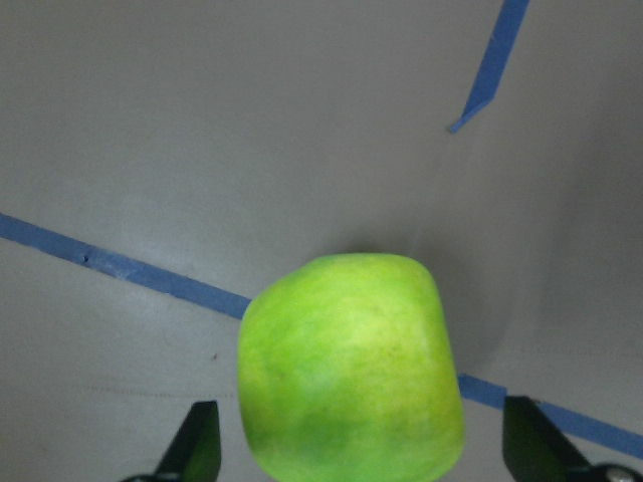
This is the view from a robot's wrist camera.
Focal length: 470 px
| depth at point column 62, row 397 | 208 millimetres |
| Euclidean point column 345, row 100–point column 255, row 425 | 130 millimetres |
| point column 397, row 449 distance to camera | 128 millimetres |
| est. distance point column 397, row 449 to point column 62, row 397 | 158 millimetres |
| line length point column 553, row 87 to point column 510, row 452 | 142 millimetres |
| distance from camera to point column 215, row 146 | 198 millimetres |
